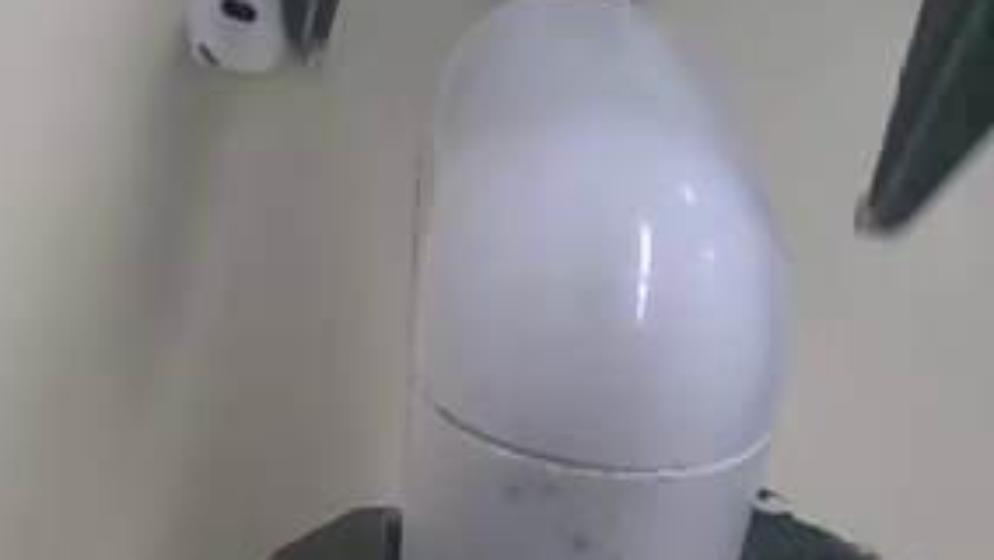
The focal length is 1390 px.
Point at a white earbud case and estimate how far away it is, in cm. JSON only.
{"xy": [589, 432], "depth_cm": 6.9}
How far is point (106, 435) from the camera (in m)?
0.191
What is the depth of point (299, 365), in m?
0.201
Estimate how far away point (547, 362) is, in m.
0.068
